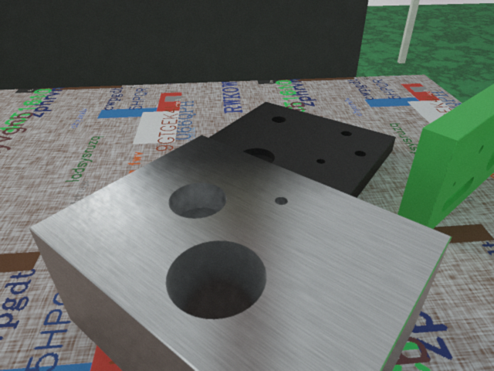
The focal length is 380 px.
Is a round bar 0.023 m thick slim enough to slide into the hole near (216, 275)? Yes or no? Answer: Yes.
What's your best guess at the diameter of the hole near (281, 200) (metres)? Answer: 0.007 m.
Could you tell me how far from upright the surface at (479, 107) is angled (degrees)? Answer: 90°.
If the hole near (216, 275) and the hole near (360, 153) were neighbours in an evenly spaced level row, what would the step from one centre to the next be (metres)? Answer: 0.218 m.
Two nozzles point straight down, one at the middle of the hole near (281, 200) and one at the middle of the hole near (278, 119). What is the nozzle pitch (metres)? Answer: 0.207 m.
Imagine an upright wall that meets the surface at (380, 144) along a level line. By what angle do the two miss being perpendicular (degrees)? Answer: 0°.
